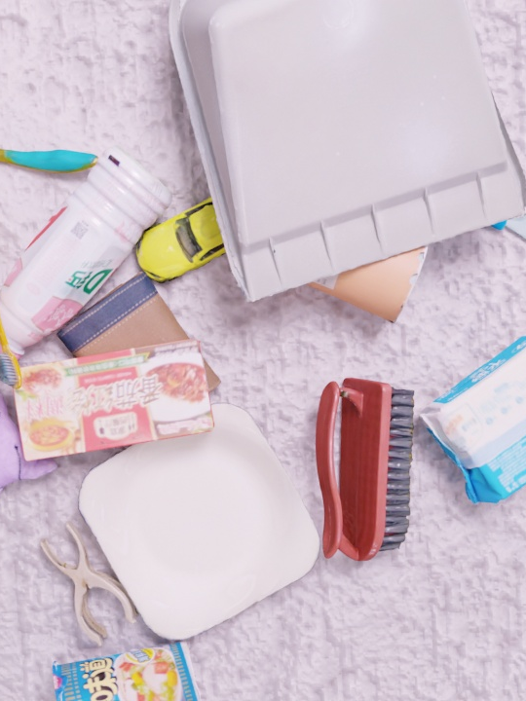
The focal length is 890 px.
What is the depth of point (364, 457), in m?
0.68
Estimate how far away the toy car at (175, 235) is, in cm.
72.8
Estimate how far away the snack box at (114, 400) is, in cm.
70.8
